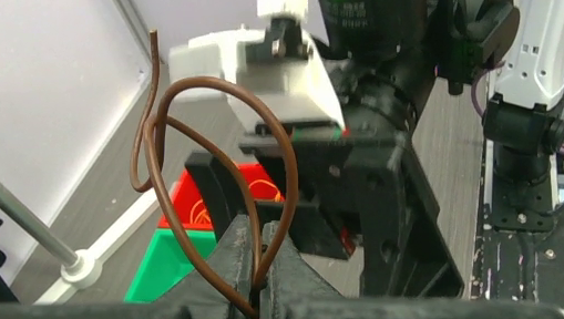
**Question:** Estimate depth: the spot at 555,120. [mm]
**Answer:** 562mm

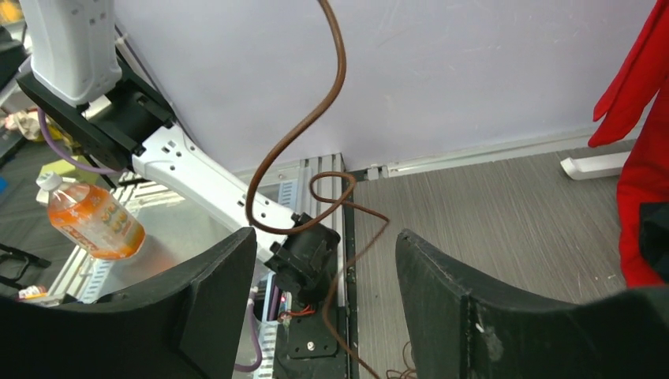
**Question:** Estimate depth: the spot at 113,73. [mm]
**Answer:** 344mm

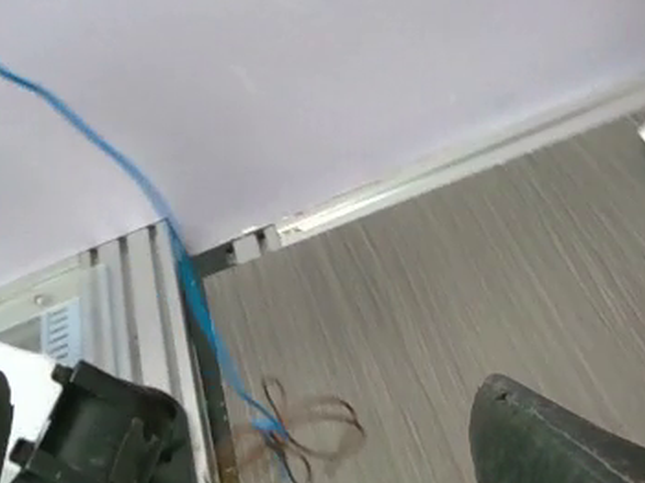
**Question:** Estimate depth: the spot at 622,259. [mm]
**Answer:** 552mm

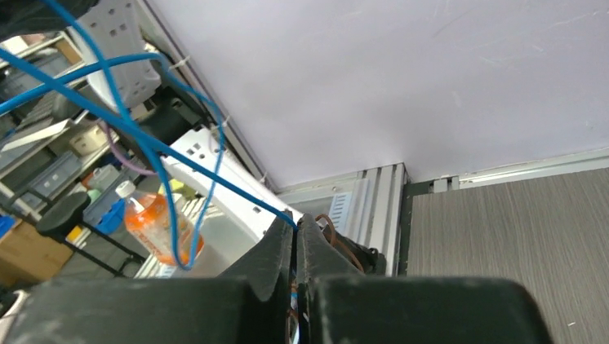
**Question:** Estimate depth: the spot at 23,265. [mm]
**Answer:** 2785mm

